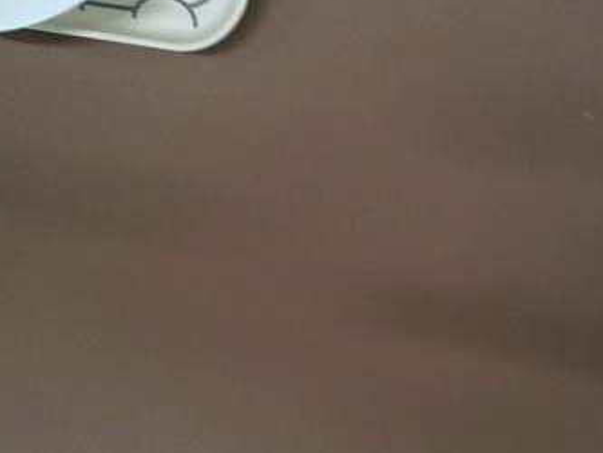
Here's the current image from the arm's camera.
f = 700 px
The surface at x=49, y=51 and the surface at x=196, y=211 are 0.106 m apart.
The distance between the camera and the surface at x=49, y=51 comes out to 0.365 m.
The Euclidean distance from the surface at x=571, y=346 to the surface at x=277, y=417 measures 0.173 m.
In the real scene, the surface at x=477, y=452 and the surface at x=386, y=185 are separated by 0.167 m, point to point.
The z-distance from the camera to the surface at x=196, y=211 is 0.377 m.
